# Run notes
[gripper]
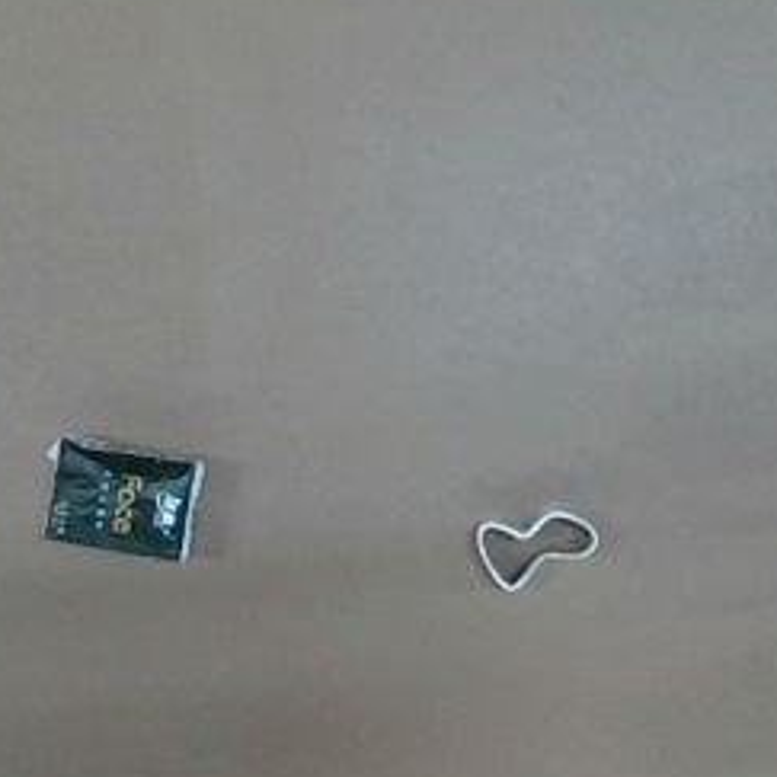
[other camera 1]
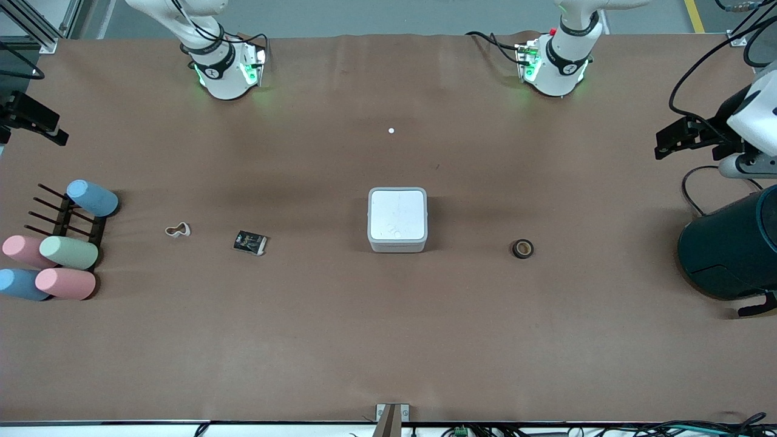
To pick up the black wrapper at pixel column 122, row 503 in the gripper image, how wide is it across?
The true width of the black wrapper at pixel column 122, row 503 in the gripper image is 5.4 cm.
